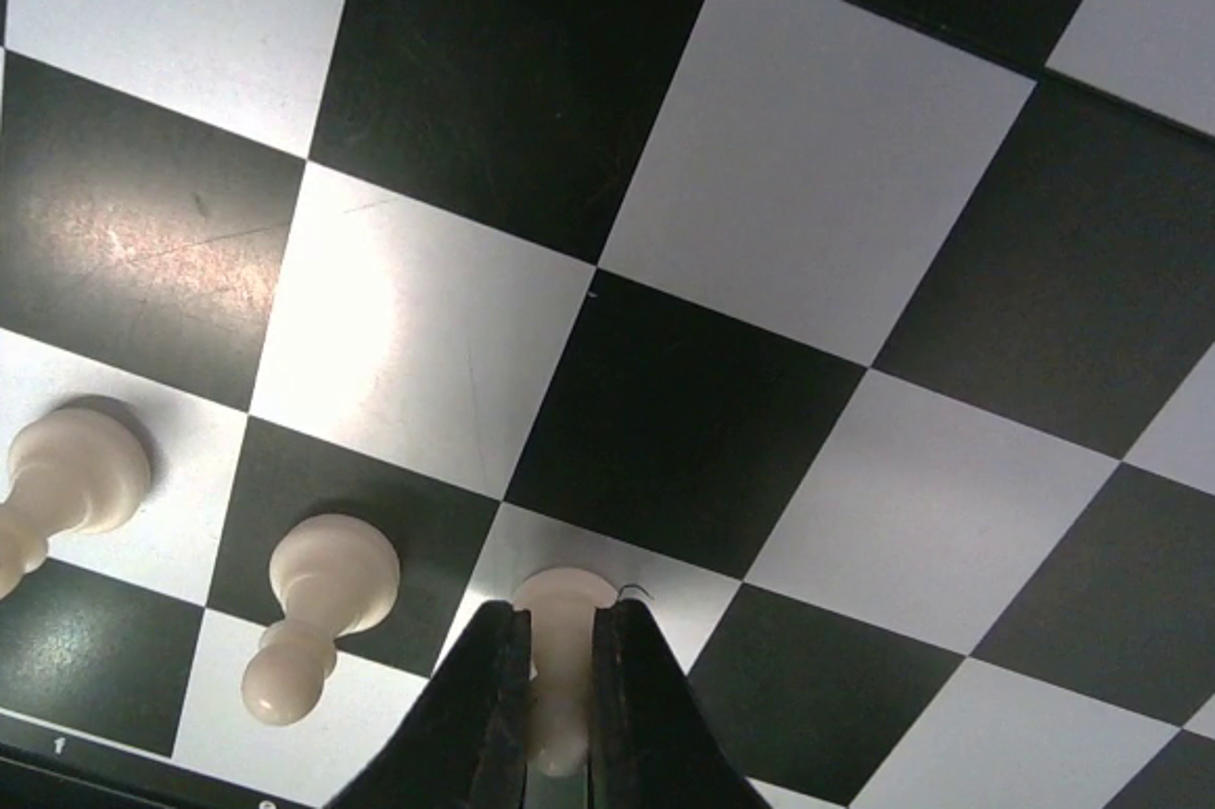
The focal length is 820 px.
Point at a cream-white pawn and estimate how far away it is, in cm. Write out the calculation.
Location: (335, 567)
Endpoints: (242, 694), (373, 528)
Size in the image = √((373 - 242)² + (694 - 528)²) = 211 px
Physical size ≈ 2.3 cm
Distance from the camera = focal length × physical size / size in the image = 820 × 2.3 / 211 = 8.9 cm
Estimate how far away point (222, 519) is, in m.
0.103
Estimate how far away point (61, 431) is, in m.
0.094
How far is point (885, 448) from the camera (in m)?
0.093
